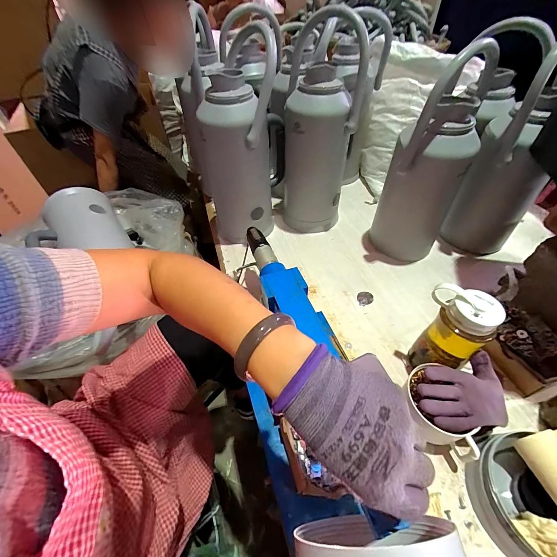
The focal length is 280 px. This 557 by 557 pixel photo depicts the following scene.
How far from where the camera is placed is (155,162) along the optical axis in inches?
50.55

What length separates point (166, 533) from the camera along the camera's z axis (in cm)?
42.3

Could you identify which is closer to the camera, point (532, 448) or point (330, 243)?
point (532, 448)

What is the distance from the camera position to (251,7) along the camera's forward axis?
0.65 m

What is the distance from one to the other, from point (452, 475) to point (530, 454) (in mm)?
110

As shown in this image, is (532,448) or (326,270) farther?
(326,270)

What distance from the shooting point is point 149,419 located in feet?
1.62

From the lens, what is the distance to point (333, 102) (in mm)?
581

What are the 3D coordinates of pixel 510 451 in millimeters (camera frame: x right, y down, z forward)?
(360, 268, 427)

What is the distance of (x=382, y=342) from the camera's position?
1.892 feet

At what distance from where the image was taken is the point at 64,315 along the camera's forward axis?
247mm

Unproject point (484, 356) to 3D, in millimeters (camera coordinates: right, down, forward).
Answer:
(319, 121, 427)

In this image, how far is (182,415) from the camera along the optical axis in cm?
54.9

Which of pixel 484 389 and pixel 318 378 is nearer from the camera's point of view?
pixel 318 378

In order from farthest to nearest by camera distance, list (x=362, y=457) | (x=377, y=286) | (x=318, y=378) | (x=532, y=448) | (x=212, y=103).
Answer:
1. (x=377, y=286)
2. (x=212, y=103)
3. (x=532, y=448)
4. (x=318, y=378)
5. (x=362, y=457)

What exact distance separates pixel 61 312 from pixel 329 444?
24.7 cm

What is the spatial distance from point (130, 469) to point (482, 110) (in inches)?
36.86

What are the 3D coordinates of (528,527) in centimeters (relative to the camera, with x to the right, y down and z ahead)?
(31.8, 31.7, 35.1)

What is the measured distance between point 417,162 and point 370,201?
1.148ft

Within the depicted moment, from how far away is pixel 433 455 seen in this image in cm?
43.9

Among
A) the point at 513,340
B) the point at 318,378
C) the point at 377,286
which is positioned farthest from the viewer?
the point at 377,286

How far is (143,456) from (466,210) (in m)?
0.86

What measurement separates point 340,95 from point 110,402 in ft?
2.42
